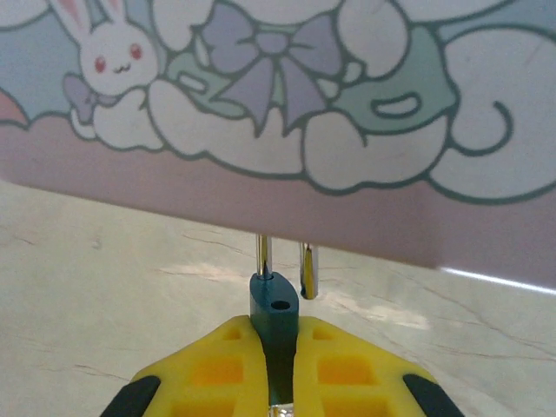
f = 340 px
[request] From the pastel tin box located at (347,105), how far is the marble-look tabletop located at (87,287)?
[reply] 16.1 cm.
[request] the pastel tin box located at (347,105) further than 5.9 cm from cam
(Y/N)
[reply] N.
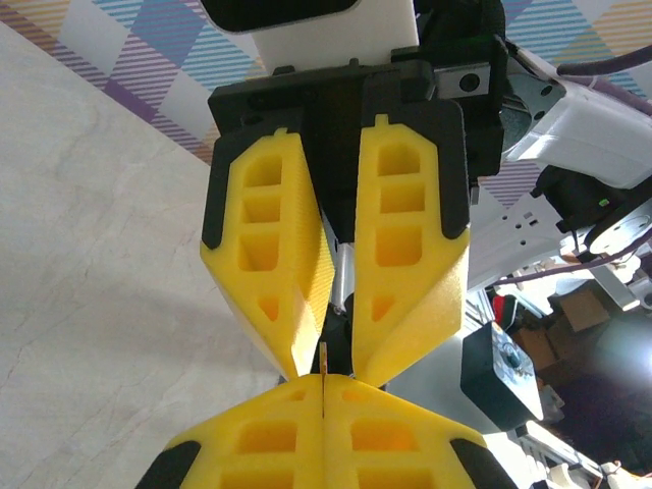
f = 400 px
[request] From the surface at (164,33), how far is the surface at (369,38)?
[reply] 61.9 cm.
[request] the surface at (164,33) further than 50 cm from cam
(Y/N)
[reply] Y.
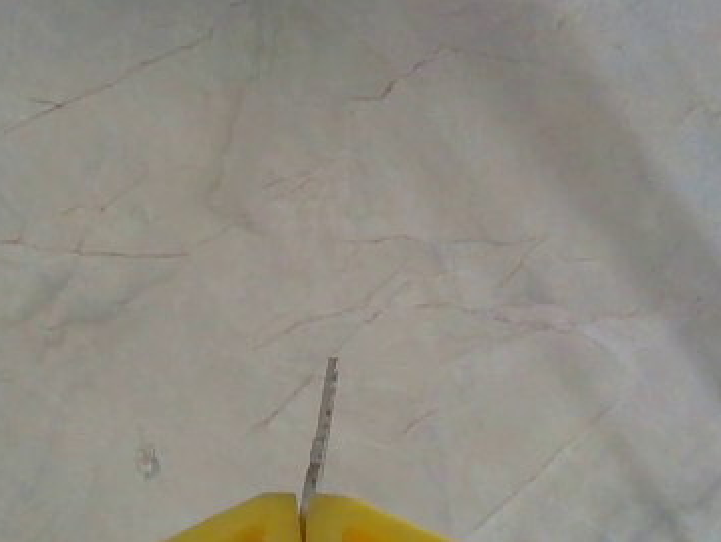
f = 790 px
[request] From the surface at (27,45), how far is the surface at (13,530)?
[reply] 11.9 cm.
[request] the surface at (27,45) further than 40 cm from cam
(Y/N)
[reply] N.
